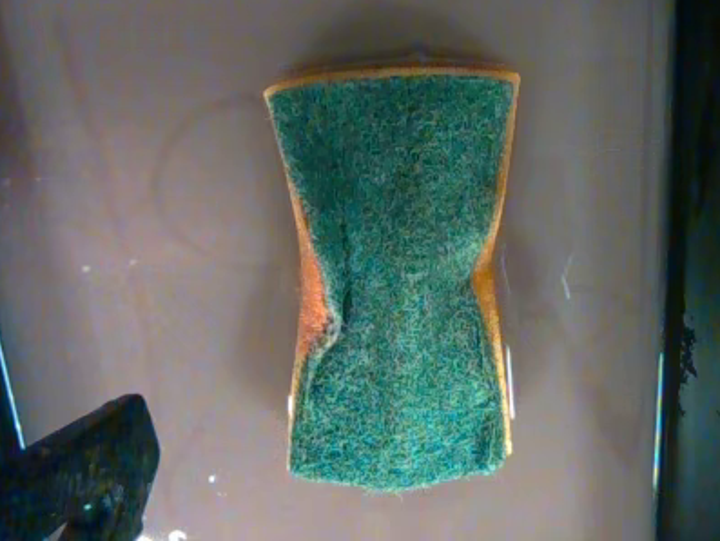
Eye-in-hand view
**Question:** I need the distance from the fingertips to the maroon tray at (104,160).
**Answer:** 10.7 centimetres

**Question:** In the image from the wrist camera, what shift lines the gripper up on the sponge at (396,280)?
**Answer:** 1.1 centimetres to the left; 0.4 centimetres up

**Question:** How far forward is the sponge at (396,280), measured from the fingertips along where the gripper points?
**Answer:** 3.7 centimetres

